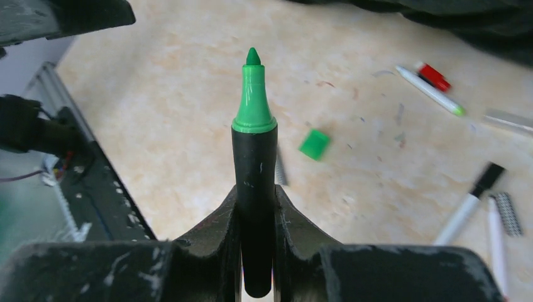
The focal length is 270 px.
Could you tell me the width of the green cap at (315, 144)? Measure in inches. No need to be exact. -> 1
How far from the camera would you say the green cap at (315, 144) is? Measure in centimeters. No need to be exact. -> 32
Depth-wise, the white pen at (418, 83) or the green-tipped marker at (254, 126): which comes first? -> green-tipped marker
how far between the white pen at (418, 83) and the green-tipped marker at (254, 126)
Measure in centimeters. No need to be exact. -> 26
